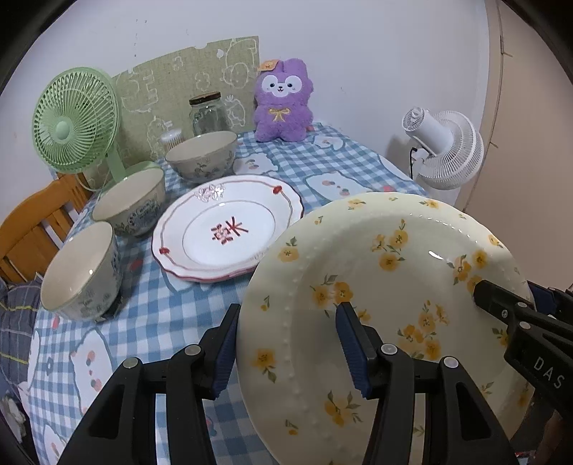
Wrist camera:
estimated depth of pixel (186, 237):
9.7 in
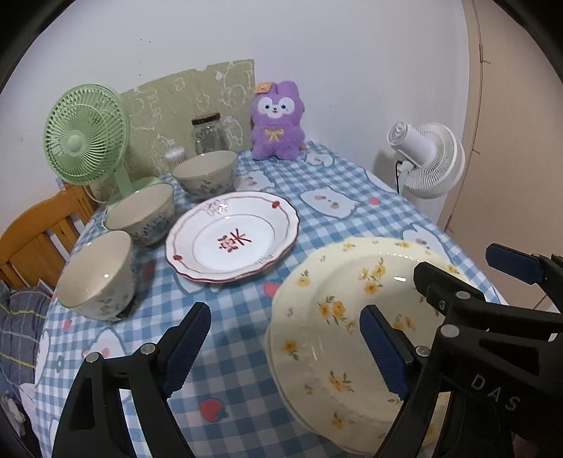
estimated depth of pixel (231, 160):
15.0 in
